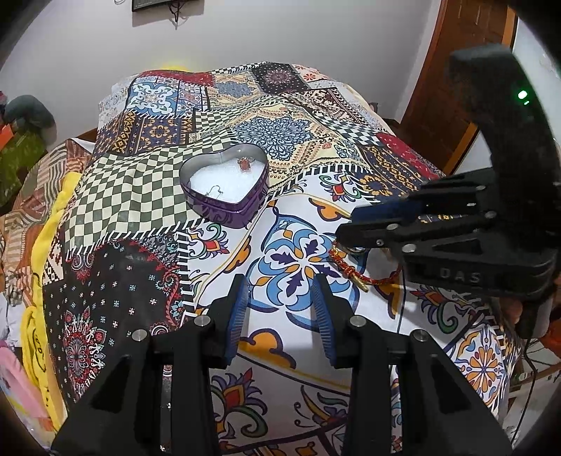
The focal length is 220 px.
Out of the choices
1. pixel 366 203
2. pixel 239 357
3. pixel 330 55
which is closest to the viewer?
pixel 239 357

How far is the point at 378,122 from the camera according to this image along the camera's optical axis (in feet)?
1.666

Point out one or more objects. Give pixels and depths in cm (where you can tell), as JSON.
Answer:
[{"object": "red beaded bracelet", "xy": [345, 268]}, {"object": "patterned bedspread", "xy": [147, 196], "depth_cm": 22.9}, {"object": "purple heart-shaped tin", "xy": [226, 189], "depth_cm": 21.4}]

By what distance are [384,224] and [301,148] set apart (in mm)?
186

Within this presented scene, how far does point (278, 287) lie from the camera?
0.139m

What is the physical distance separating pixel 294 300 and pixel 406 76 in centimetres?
230.8

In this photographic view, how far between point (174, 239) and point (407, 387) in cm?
21.9

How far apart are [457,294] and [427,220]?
11.2 cm

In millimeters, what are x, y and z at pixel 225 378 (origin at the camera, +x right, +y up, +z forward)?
(-32, -87, 98)

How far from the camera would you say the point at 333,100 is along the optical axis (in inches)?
21.56

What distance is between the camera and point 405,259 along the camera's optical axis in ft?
0.298

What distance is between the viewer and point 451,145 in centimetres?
129.7

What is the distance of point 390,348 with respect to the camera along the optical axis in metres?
0.058

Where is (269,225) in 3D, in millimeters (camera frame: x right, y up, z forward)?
(-10, 1, 191)

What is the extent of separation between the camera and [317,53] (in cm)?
112.9

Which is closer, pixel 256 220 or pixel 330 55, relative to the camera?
pixel 256 220

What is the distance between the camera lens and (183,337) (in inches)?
2.64

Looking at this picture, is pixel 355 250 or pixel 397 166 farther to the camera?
pixel 397 166
